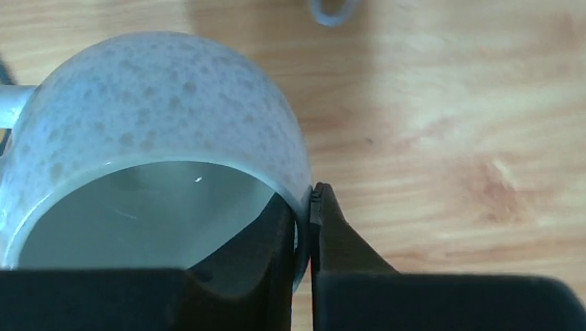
Is the point at [192, 182] nearer to the point the photo was taken from than the point at [248, 259]? Reply YES or NO.
=> NO
Is the point at [380, 238] nearer to the point the photo was taken from than the point at [99, 3]? Reply YES or NO.
=> NO
distance camera the point at [518, 269]
=> The camera is 26.4 cm from the point at [518, 269].
Guess how far the point at [350, 98] is from the lens.
=> 23.4 cm or so.
What depth would a depth sensor at the camera report for the point at [36, 14]?
=> Estimated at 24.1 cm.
Compute the norm of the vector from the point at [350, 98] to the point at [99, 3].
=> 14.0 cm or so.
